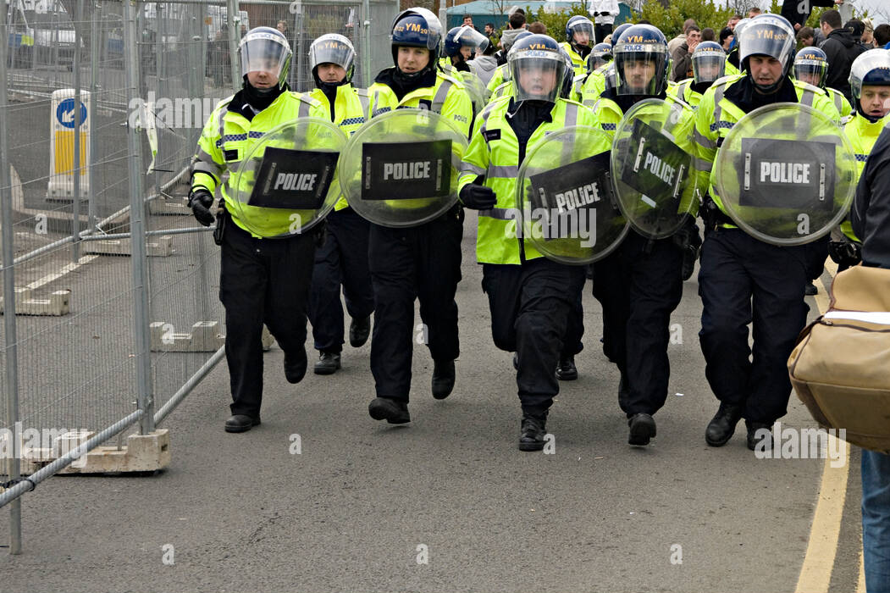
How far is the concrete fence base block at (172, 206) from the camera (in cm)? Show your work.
Opposite edges: (148, 207), (189, 208)
Real size ≈ 25.9 cm
Apparent size = √((189 − 148)² + (208 − 207)²) = 41 px
Focal length ≈ 1370 px
Depth = focal length × real size ÷ apparent size = 1370 × 25.9 ÷ 41 = 865.4 cm
